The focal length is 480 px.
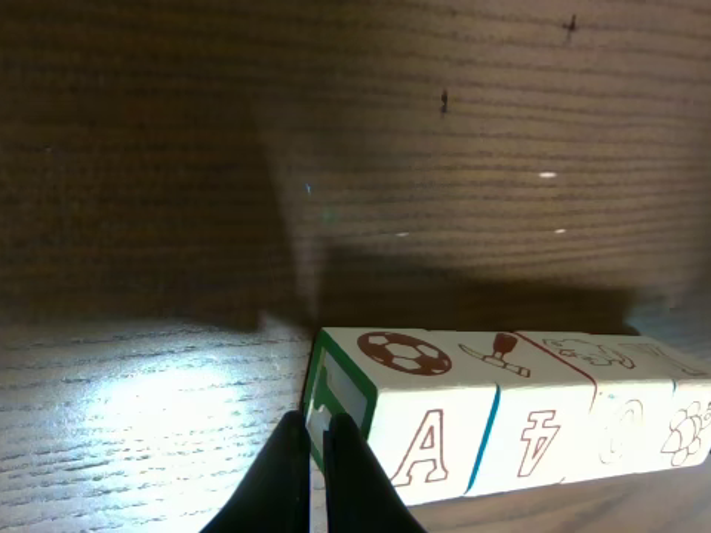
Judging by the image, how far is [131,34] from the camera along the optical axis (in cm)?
8.2

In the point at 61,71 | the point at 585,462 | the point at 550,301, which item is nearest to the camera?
the point at 61,71

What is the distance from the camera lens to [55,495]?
0.101 metres

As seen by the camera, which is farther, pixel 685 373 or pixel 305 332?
pixel 685 373

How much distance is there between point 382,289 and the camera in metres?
0.120

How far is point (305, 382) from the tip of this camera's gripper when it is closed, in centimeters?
2.6

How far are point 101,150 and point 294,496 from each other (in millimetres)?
68

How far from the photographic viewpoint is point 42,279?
0.286ft

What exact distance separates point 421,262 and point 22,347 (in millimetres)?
90

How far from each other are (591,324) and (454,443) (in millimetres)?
79

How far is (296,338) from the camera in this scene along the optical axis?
115mm

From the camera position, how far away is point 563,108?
0.126m

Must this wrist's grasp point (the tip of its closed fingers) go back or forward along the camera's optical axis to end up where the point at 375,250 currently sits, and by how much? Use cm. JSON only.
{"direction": "forward", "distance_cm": 2.1}

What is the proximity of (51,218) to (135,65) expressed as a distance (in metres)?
0.032

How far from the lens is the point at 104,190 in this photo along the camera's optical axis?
8.7 centimetres

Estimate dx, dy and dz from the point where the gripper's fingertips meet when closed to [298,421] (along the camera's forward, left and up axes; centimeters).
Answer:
(-0.7, 0.2, 0.6)

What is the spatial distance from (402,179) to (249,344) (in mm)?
52

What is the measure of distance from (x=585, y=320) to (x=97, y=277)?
0.458ft

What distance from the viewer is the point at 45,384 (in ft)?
0.306

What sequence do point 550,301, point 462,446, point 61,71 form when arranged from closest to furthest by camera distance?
point 61,71 < point 462,446 < point 550,301

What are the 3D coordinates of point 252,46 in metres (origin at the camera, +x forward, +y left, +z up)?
(0.091, 0.020, 0.042)

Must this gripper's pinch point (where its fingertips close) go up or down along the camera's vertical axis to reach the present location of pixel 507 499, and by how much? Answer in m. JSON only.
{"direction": "down", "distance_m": 0.047}

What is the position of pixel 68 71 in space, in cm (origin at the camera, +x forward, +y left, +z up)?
(7.9, 5.0, 3.4)

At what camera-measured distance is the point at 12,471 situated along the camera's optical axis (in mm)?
96

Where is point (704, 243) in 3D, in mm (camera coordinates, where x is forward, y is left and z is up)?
(168, -116, 8)

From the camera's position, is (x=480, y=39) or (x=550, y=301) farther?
(x=550, y=301)
